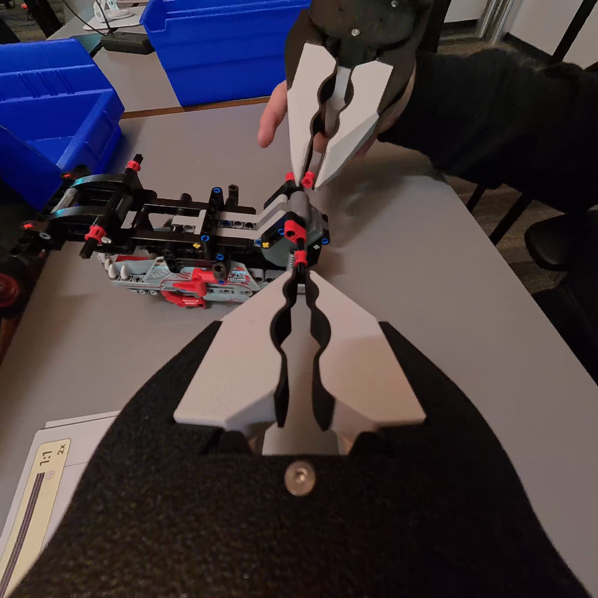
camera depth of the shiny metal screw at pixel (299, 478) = 2.0in.
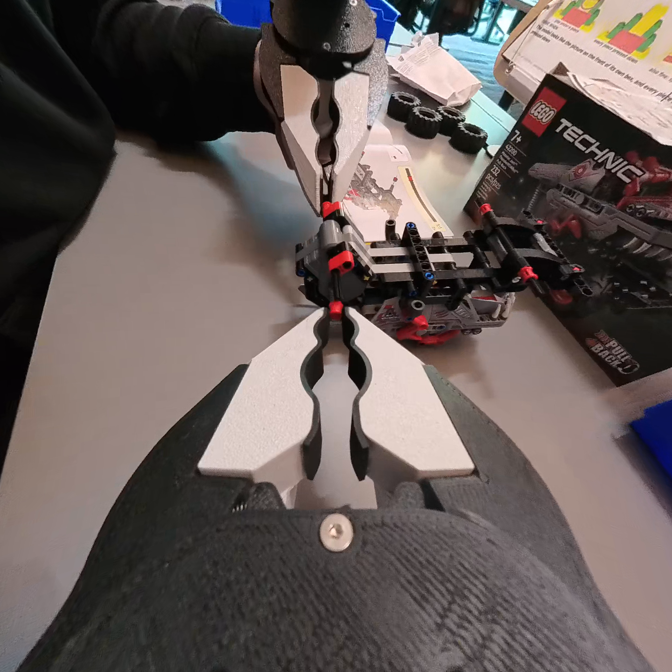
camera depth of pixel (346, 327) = 4.9in.
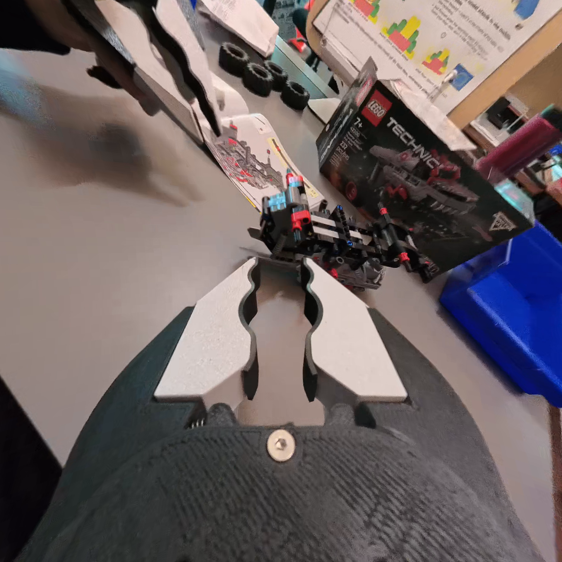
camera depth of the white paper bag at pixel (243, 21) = 18.5in.
